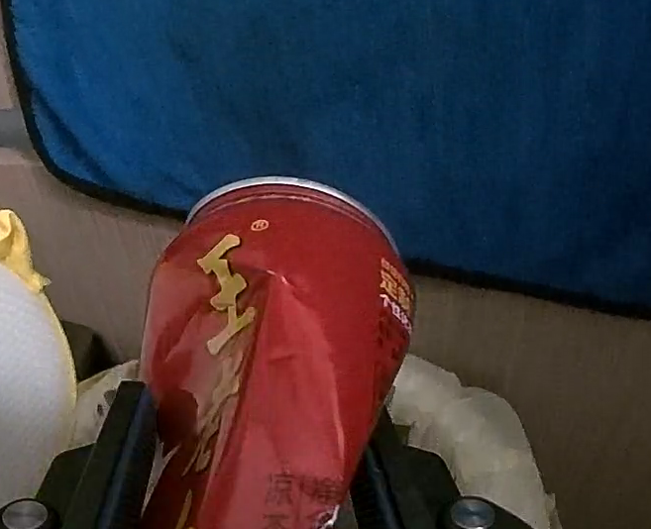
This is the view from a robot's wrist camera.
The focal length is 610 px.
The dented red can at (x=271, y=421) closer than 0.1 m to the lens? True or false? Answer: True.
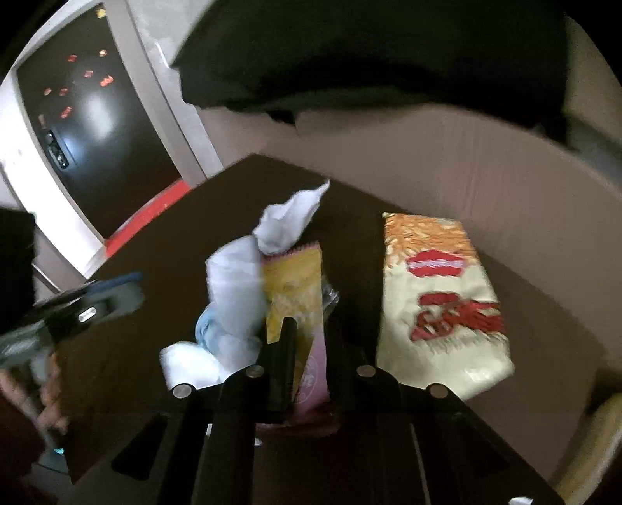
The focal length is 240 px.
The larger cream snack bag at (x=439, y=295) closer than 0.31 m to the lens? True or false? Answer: True.
